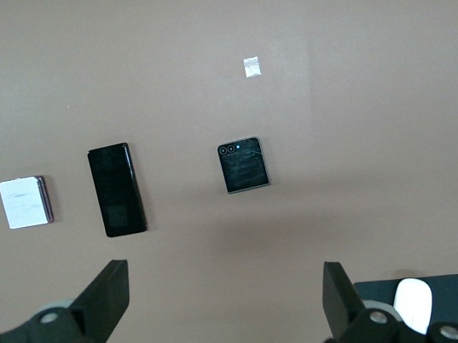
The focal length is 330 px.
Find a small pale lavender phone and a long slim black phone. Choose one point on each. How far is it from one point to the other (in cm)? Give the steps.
Small pale lavender phone: pixel (26, 201), depth ≈ 58.0 cm
Long slim black phone: pixel (115, 189), depth ≈ 57.2 cm
Difference in the image plane ≈ 16.3 cm
Depth difference = 58.0 − 57.2 = 0.8 cm
Total distance = √(difference in the image plane² + depth difference²) = √(16.3² + 0.8²) = 16.3 cm
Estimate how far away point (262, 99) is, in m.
0.547
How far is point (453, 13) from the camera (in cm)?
51.4
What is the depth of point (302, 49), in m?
0.534
